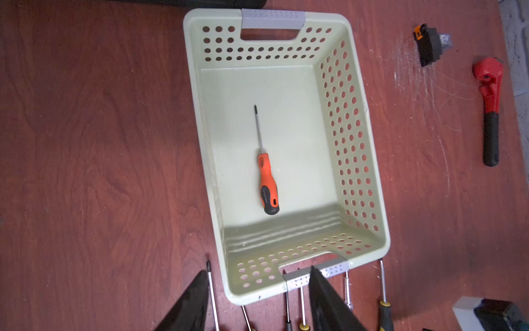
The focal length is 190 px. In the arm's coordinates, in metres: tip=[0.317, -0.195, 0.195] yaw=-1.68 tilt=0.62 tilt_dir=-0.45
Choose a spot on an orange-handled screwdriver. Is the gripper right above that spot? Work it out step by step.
Orange-handled screwdriver: at (267, 183)
Where the gripper would land: (233, 218)
Offset right in the picture ~ 0.047 m
Offset up in the picture ~ 0.047 m
Picture right, in the arm's axes = (cos(yaw), sin(yaw)) = (cos(-1.68), sin(-1.68)) = (-0.109, -0.994)
Picture up, in the arm's axes = (-sin(yaw), cos(yaw)) = (0.994, -0.109)
Move = offset right * picture right + offset up * picture up = 0.047 * (-0.109, -0.994) + 0.047 * (0.994, -0.109) = (0.042, -0.052) m
New position = tip + move = (0.317, -0.195) + (0.042, -0.052) = (0.359, -0.247) m
Length of the move = sqrt(0.042**2 + (-0.052)**2) = 0.067 m
Lined up (within 0.02 m)? 0.067 >= 0.02, so no
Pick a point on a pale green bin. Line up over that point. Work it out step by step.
Pale green bin: at (352, 137)
Where the gripper would land: (233, 218)
Offset right in the picture ~ 0.165 m
Offset up in the picture ~ 0.109 m
Picture right, in the arm's axes = (cos(yaw), sin(yaw)) = (cos(-1.68), sin(-1.68)) = (-0.109, -0.994)
Picture up, in the arm's axes = (-sin(yaw), cos(yaw)) = (0.994, -0.109)
Move = offset right * picture right + offset up * picture up = 0.165 * (-0.109, -0.994) + 0.109 * (0.994, -0.109) = (0.090, -0.176) m
New position = tip + move = (0.317, -0.195) + (0.090, -0.176) = (0.407, -0.371) m
Length of the move = sqrt(0.090**2 + (-0.176)**2) = 0.198 m
Lined up before the move (within 0.02 m)? 0.198 >= 0.02, so no
